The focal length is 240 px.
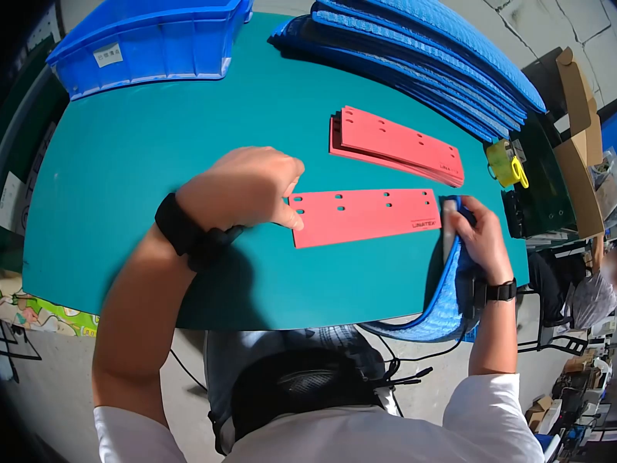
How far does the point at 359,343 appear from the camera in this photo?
1.410ft

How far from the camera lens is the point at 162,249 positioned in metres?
0.139

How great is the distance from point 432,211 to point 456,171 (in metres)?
0.088

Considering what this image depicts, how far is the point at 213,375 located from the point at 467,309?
43.5 centimetres

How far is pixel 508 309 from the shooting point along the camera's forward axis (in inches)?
8.90

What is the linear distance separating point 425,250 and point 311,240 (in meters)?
0.164

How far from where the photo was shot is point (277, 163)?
0.195 metres

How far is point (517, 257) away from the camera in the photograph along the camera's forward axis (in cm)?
37.4

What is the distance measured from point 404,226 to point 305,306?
0.166 metres

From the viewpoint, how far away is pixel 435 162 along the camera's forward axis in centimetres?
31.0

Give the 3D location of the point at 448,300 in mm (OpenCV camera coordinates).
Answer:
(187, 94, 270)

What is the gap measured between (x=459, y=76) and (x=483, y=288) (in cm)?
36.1

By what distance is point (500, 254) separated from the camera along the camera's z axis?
0.778 ft

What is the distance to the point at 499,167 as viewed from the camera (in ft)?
1.255

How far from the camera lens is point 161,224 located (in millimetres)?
145

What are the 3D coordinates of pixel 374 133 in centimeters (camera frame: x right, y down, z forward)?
(8.7, -13.3, 29.1)

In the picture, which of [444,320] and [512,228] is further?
[512,228]

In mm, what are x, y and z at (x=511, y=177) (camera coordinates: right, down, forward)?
(429, -119, 359)

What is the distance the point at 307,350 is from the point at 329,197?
0.287m
